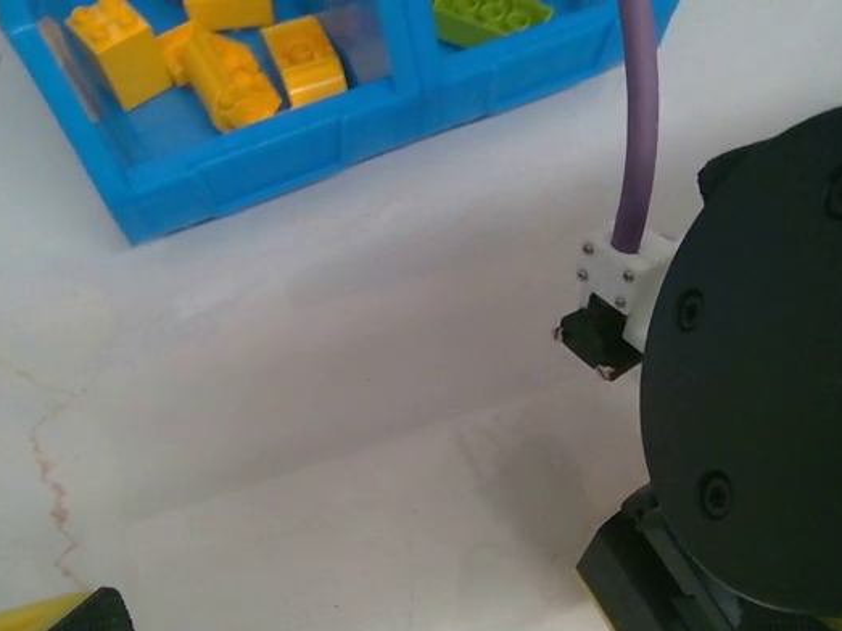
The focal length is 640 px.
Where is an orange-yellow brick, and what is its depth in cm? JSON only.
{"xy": [116, 36], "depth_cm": 32.2}
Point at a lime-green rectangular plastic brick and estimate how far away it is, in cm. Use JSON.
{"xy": [466, 23], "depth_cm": 36.1}
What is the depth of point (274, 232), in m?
0.327
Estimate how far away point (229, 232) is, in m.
0.327
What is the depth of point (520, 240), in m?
0.330
